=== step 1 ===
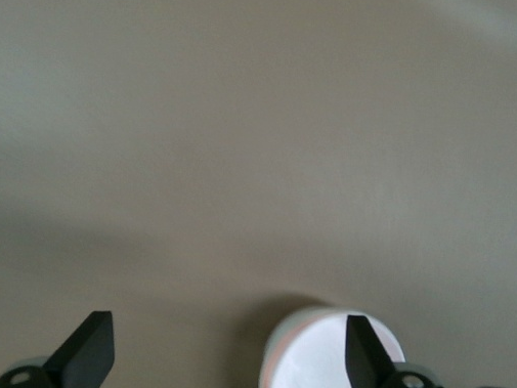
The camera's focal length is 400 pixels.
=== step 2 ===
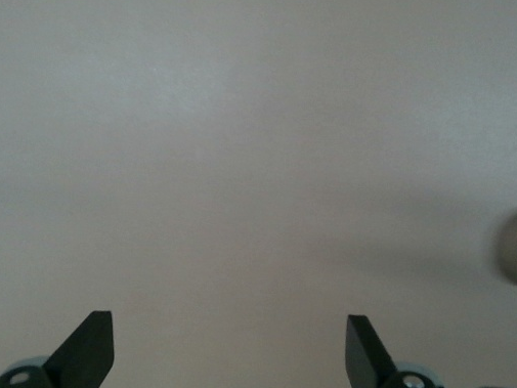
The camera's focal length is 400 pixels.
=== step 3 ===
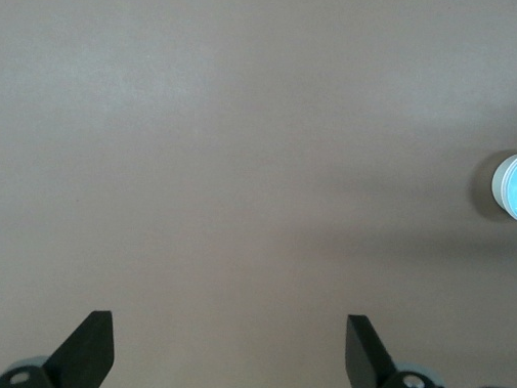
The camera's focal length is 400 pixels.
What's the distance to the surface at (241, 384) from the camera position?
69.6 centimeters
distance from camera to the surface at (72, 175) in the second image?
60.3 centimeters
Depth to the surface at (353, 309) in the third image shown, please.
67.5 centimeters
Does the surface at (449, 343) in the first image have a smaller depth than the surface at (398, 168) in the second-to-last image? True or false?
true
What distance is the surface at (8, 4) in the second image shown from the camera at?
57.3 centimeters
